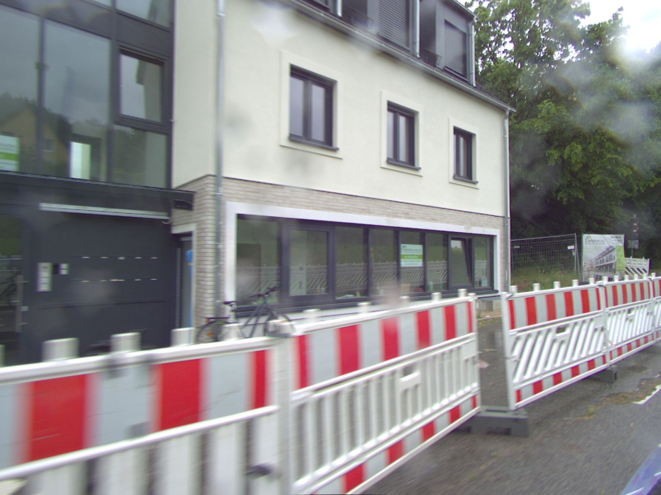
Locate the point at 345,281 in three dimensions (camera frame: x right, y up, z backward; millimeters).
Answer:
(563, -1181, -14886)

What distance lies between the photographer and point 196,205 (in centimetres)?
673

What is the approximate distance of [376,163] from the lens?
8.62 meters

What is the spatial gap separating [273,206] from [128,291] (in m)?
2.87

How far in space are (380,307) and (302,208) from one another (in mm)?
2703

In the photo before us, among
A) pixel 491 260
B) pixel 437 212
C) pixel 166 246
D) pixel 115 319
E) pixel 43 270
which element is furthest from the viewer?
pixel 491 260

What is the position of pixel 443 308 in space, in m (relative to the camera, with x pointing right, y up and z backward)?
(2.76, -1.44, -9.96)

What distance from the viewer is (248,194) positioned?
6690 millimetres

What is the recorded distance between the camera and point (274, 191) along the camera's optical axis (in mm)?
6983

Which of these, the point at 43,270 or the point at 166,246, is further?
the point at 166,246

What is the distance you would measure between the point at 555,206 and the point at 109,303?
20.8m

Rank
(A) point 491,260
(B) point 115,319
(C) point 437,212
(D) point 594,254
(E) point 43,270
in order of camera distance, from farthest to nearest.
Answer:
(D) point 594,254 → (A) point 491,260 → (C) point 437,212 → (B) point 115,319 → (E) point 43,270

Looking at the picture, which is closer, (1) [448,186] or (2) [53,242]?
(2) [53,242]

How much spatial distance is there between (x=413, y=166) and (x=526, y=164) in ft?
45.4

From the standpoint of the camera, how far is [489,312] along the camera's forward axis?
33.4 feet

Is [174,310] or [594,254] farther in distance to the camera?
[594,254]

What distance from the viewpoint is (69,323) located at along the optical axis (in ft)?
21.6

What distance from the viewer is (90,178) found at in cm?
674

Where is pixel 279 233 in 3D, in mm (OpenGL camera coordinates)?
(-922, 244, -7439)

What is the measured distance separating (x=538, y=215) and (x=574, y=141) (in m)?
4.64

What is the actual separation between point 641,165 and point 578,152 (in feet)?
10.3

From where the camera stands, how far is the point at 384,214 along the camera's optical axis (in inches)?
344

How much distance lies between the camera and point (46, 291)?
640cm
